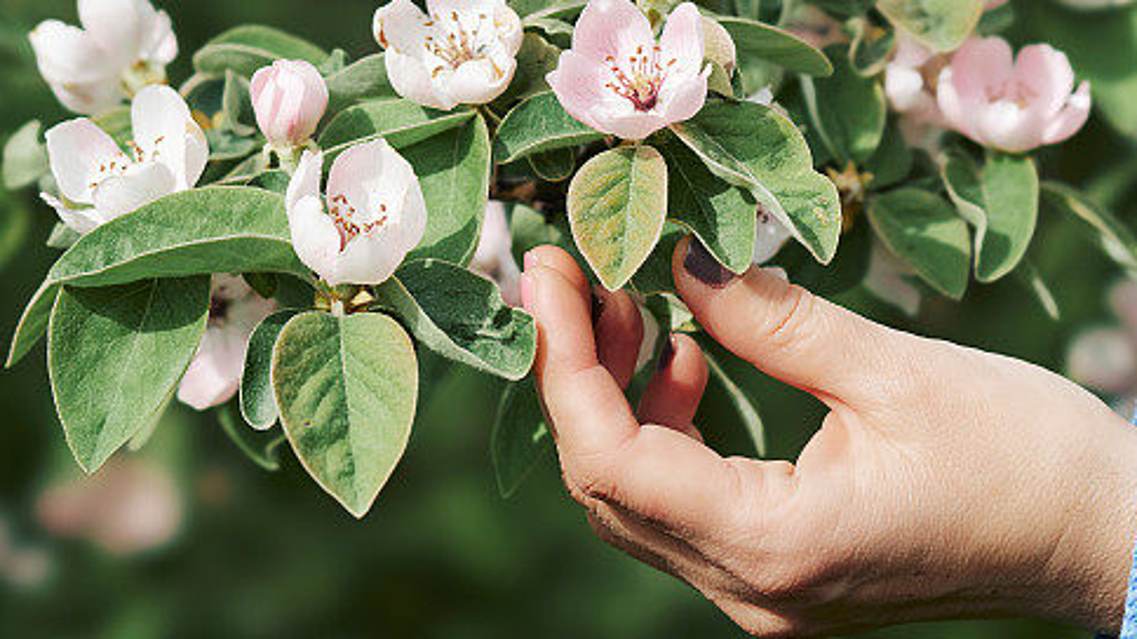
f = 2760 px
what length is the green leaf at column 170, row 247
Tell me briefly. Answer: close to 6.1 cm
